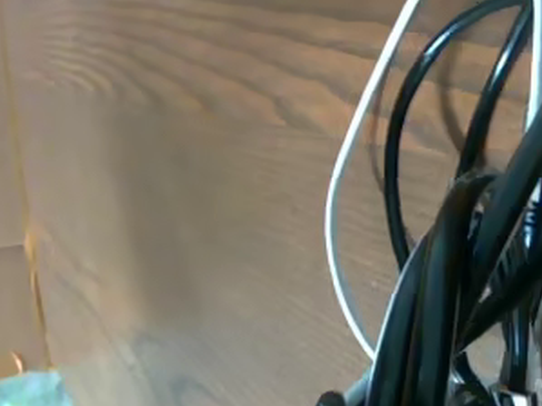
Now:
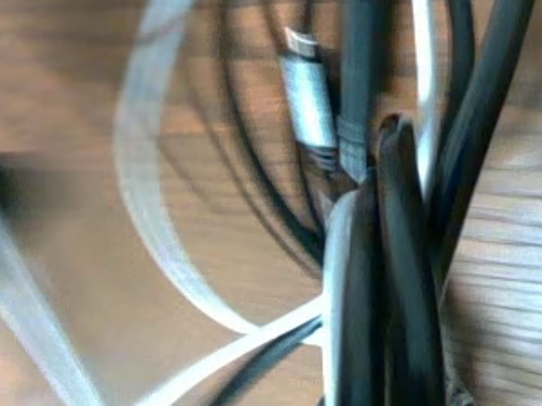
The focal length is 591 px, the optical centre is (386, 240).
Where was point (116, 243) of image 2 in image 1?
[277, 224]
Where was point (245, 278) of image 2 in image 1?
hidden
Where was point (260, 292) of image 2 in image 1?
hidden
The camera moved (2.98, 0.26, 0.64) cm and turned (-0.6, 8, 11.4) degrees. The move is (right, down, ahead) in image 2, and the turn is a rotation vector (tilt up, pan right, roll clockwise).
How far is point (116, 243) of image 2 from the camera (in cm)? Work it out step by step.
In image 1: (277, 224)
Lens distortion: small
Corrected for the turn = (277, 224) rotated by (0.6, -8, -11.4) degrees = (188, 248)
Parallax in x = 188 - 116 = 72 px
Pixels from centre = 188 - 386 = -198 px
Depth = (focal length × move right - pixels from centre × move ahead) / parallax = (591 × 2.98 - (-198) × 0.64) / 72 = (1761.18 - (-126.72)) / 72 = 1887.9 / 72 = 26.2 cm
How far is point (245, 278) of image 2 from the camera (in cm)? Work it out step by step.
In image 1: hidden, so can't triangulate
Depth ≈ 20.1 cm
